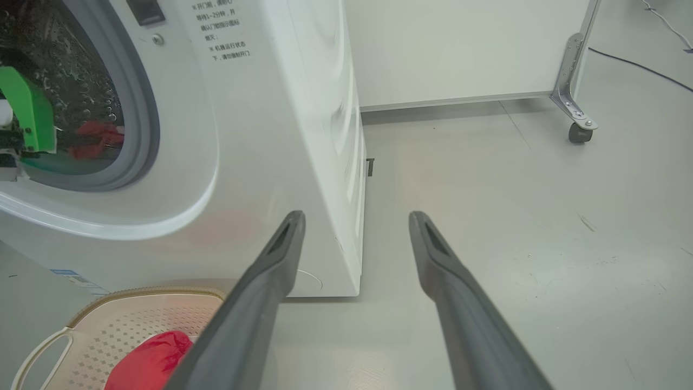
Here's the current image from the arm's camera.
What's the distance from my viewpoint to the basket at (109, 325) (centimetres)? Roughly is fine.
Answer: Roughly 39 centimetres
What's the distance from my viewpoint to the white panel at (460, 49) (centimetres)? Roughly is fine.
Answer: Roughly 66 centimetres
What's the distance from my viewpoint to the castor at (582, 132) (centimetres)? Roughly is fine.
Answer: Roughly 63 centimetres
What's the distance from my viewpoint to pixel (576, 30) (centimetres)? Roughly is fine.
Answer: Roughly 60 centimetres
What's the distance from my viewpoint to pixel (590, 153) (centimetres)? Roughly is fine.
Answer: Roughly 62 centimetres
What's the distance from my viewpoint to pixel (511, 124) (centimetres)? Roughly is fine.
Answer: Roughly 75 centimetres
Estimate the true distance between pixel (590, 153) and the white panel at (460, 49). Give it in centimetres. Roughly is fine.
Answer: Roughly 41 centimetres
